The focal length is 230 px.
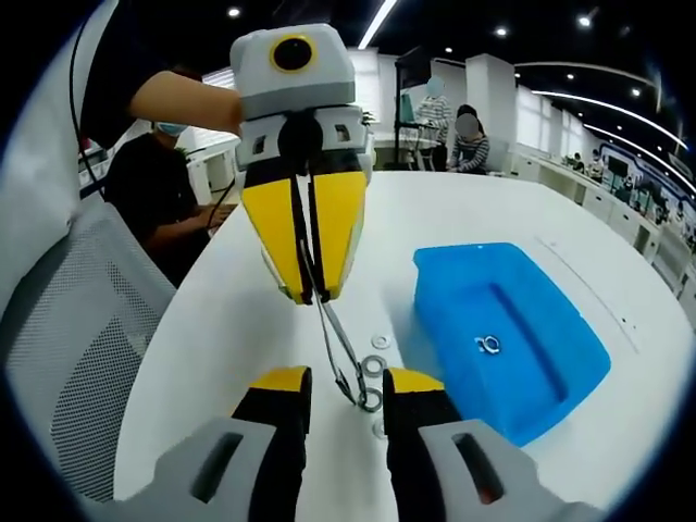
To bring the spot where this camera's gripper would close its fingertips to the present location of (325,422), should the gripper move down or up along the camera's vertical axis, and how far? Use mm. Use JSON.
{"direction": "down", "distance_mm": 38}

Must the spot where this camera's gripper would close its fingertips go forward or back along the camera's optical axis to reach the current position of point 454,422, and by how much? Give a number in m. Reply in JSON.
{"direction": "back", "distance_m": 0.066}

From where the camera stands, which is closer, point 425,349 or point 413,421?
point 413,421

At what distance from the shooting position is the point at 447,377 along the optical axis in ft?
0.449

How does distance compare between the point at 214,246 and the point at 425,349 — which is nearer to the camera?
the point at 425,349

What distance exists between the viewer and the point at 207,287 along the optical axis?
233 millimetres

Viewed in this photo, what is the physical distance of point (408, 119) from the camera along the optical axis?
1.464 metres

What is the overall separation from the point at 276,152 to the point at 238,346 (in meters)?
0.154

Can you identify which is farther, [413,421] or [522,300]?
[522,300]

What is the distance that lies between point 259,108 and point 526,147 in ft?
17.577

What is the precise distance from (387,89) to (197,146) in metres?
3.739

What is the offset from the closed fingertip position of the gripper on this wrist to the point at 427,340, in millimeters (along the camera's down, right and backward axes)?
(0, 59, -46)

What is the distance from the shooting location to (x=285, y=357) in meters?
0.163

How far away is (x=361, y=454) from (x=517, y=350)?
5.81 inches

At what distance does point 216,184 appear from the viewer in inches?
128.91

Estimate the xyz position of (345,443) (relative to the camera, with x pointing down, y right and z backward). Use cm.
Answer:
(10.8, -0.3, -10.8)

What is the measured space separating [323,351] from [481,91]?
169.76 inches

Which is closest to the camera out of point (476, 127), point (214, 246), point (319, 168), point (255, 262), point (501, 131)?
point (319, 168)

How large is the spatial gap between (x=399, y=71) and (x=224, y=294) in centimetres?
196.8

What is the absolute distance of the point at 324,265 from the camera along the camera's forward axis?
0.067m

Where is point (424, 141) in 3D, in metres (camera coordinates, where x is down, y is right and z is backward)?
(-1.136, 0.694, -1.826)

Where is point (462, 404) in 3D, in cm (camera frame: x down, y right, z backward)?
(8.8, 7.1, -11.3)

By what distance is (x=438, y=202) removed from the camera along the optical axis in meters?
0.427

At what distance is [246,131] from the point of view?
0.114 meters

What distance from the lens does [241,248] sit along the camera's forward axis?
0.305 m

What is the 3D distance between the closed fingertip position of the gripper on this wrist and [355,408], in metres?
0.032

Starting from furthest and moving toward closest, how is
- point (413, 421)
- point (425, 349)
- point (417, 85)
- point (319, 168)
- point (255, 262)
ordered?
point (417, 85), point (255, 262), point (425, 349), point (319, 168), point (413, 421)
